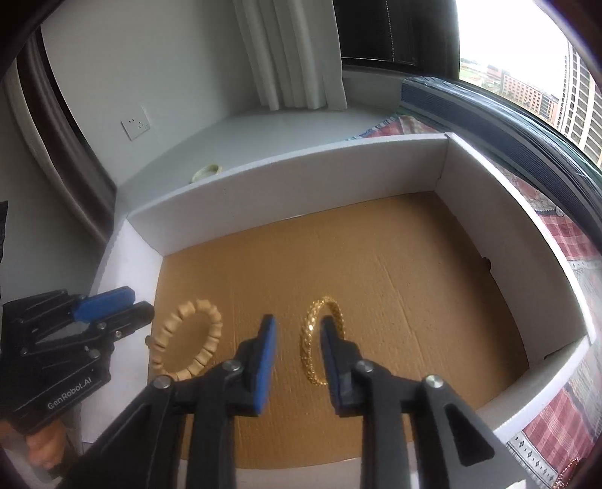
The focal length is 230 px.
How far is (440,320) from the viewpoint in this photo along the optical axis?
0.20 m

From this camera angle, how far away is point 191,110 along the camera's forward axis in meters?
0.63

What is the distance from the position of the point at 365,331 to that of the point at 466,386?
0.414ft

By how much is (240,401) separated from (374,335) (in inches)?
6.78

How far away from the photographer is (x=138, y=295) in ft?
0.83

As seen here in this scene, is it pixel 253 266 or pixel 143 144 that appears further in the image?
pixel 143 144

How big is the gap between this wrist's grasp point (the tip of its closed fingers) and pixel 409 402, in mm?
78

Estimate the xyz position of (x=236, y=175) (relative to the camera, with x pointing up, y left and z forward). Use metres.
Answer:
(0.097, 0.069, 0.246)

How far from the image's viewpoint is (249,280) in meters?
0.27

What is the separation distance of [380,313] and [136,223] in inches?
12.92

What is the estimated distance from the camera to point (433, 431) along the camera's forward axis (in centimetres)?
4.5

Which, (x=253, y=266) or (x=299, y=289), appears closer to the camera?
(x=299, y=289)

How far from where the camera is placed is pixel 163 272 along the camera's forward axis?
0.31m

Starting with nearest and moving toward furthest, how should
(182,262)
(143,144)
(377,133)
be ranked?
(182,262) < (377,133) < (143,144)

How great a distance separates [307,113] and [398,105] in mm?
265

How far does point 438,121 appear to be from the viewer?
0.40 m

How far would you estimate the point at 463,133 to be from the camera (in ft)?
1.19

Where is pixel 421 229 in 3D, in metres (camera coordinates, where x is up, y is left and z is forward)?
(0.039, -0.162, 0.267)

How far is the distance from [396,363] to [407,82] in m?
0.60

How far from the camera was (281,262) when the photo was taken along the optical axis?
0.28m

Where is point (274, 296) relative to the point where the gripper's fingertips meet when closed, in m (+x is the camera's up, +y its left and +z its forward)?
(-0.003, 0.025, 0.124)

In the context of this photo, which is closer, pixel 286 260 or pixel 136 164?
pixel 286 260

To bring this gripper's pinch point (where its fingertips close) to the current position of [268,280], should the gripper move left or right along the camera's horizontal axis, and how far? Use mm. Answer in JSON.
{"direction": "left", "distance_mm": 34}

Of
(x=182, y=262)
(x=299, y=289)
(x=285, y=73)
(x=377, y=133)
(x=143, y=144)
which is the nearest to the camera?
(x=299, y=289)

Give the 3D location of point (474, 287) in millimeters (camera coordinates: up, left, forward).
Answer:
(-31, -206, 208)

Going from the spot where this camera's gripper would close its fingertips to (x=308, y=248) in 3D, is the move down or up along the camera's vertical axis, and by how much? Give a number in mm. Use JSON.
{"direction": "up", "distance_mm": 50}

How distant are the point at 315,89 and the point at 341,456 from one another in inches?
30.22
